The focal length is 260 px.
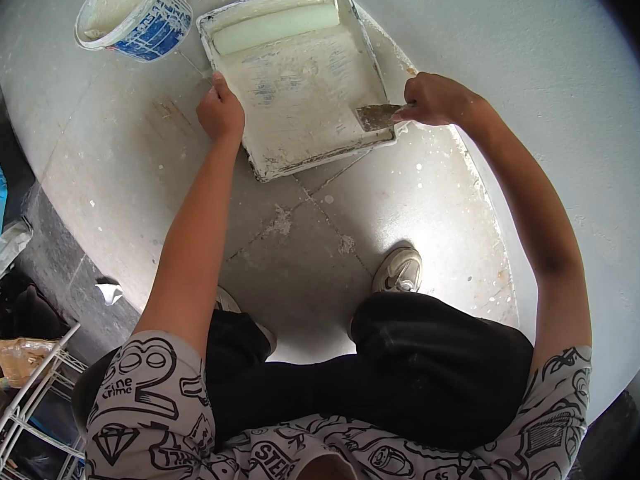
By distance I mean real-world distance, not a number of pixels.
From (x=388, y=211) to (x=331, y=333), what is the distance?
1.162 feet

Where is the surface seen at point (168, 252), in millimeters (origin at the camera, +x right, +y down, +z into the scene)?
(-181, 15, 268)

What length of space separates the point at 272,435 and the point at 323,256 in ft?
1.336

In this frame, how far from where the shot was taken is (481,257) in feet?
2.008

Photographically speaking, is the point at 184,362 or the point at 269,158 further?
the point at 269,158

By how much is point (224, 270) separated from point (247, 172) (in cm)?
23.9

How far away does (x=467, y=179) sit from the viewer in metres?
0.525

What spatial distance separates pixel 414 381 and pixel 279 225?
0.408m

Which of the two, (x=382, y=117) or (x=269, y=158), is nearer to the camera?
(x=382, y=117)

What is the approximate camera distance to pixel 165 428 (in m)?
0.126

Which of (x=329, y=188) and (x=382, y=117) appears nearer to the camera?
(x=382, y=117)

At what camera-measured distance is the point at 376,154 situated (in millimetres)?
492

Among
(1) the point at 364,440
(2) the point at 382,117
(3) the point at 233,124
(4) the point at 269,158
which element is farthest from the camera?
(4) the point at 269,158

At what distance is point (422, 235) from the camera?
567 mm

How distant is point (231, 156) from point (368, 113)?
0.250 metres

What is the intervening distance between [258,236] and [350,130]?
289 mm

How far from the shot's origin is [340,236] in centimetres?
55.0

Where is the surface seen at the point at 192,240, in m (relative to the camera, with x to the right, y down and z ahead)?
(-0.153, 0.001, 0.280)

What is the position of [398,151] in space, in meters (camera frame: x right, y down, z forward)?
(0.166, -0.183, 0.491)

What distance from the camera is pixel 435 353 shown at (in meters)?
0.204

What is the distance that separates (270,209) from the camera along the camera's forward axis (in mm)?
517

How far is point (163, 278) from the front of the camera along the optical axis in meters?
0.248

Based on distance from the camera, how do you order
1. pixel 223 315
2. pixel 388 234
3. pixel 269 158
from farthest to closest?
pixel 388 234 > pixel 223 315 > pixel 269 158
